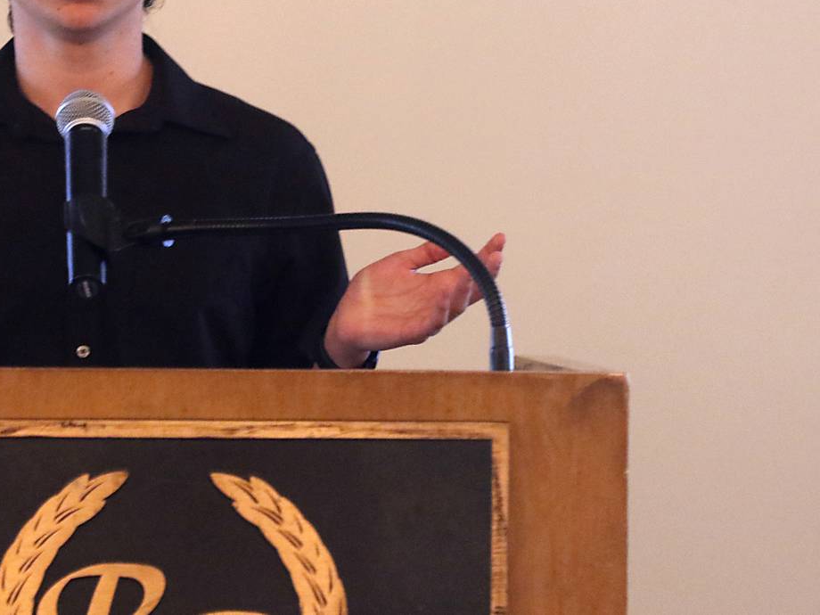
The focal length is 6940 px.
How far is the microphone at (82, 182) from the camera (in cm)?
464.2
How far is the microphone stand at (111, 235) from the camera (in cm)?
460.2
